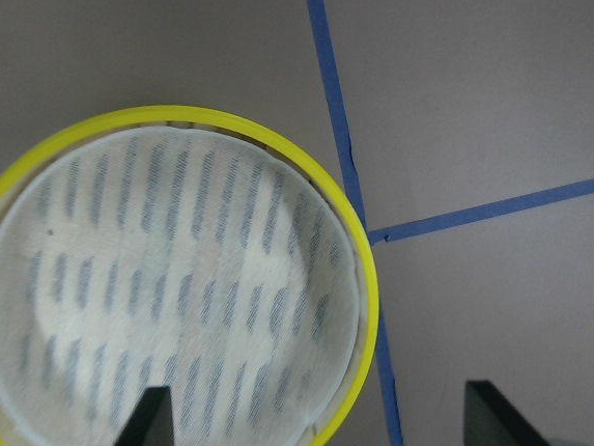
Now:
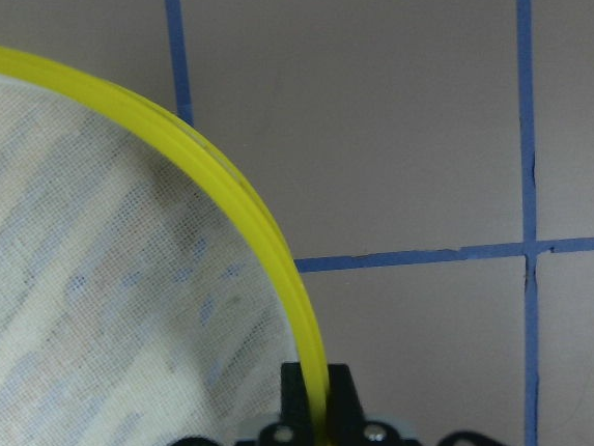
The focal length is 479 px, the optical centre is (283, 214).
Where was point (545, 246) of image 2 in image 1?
[380, 234]
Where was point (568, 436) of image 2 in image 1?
[437, 427]
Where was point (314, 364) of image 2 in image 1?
moved
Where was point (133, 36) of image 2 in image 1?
out of view
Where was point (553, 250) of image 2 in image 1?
[387, 239]
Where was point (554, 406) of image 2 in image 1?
[416, 399]
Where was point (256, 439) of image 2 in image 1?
on the gripper
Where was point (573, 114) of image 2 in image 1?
[385, 85]
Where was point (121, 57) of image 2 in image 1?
out of view
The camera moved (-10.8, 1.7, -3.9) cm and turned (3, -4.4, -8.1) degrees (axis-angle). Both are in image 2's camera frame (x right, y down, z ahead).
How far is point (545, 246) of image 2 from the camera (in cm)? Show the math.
In image 1: (380, 234)
Lens distortion: small
Without the rotation = (380, 234) rotated by (-3, 4.4, 8.1) degrees = (414, 276)
Shift in x = 414 - 545 = -131 px
Pixels from centre = 414 - 283 = 131 px
Depth = (focal length * move right - pixels from centre * move ahead) / shift = (479 * (-10.8) - 131 * (-3.9)) / (-131) = (-5173.2 - (-510.9)) / (-131) = -4662.3 / (-131) = 35.6 cm
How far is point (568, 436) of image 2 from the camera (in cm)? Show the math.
In image 1: (437, 427)
Lens distortion: small
Without the rotation = (437, 427) rotated by (-3, 4.4, 8.1) degrees = (448, 487)
Shift in x = 448 - 568 = -120 px
Pixels from centre = 448 - 283 = 165 px
Depth = (focal length * move right - pixels from centre * move ahead) / shift = (479 * (-10.8) - 165 * (-3.9)) / (-120) = (-5173.2 - (-643.5)) / (-120) = -4529.7 / (-120) = 37.7 cm
